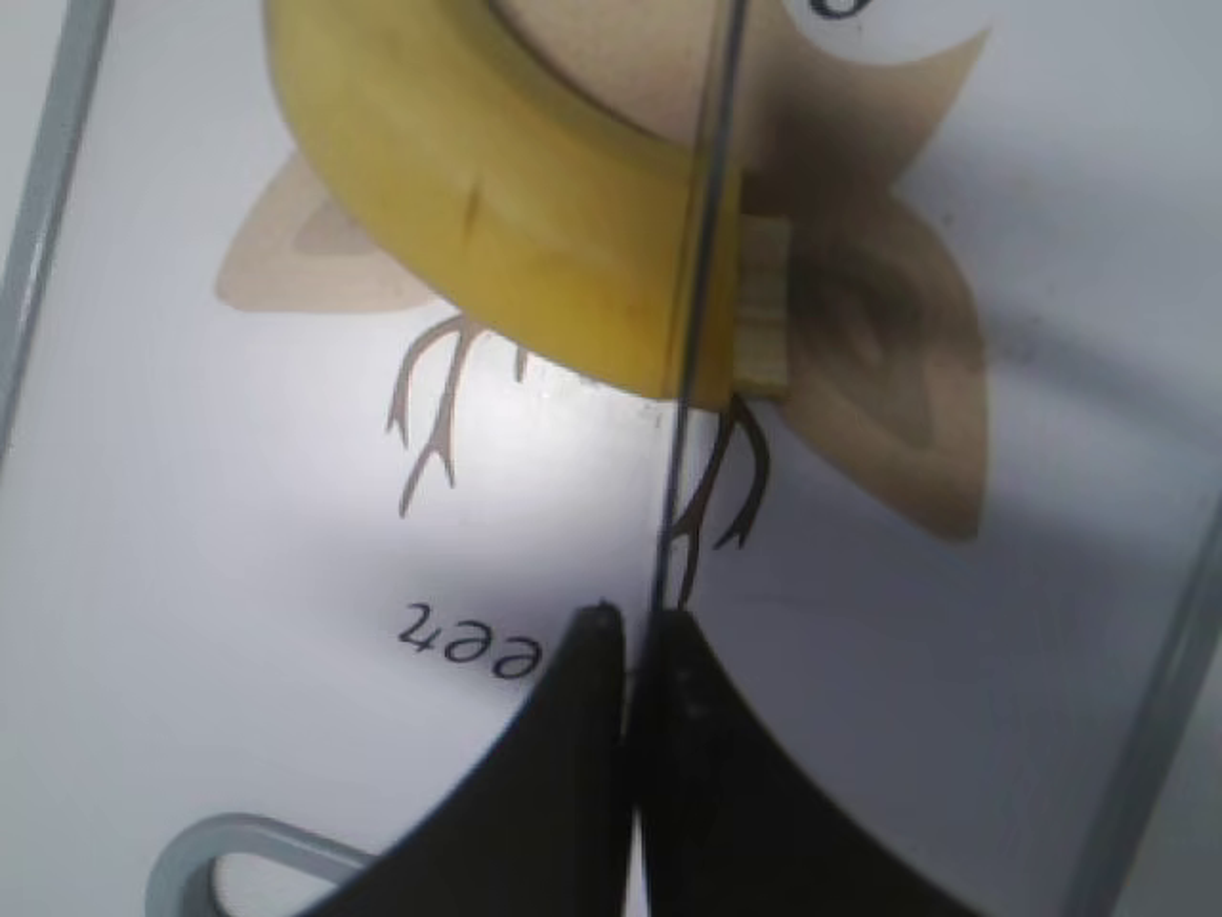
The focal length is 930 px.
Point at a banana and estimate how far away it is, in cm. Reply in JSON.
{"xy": [516, 211], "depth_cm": 12.7}
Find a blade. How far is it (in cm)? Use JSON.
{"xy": [690, 383], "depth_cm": 13.9}
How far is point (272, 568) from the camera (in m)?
0.166
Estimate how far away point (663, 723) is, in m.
0.090
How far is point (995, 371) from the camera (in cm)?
15.5
